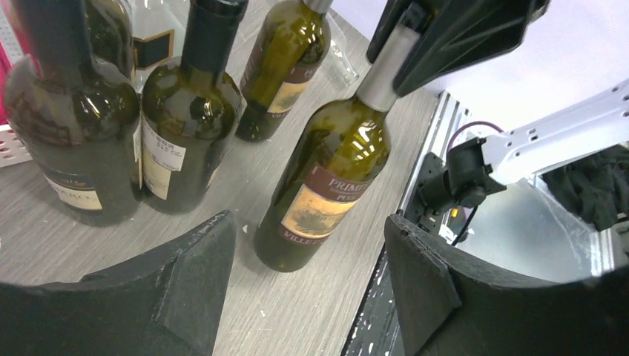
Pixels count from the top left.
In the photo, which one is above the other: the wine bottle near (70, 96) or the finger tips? the wine bottle near (70, 96)
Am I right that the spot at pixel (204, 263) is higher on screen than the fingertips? no
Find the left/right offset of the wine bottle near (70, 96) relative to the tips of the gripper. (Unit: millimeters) 140 millimeters to the left
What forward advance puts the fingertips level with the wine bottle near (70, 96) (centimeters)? 7.4 centimeters
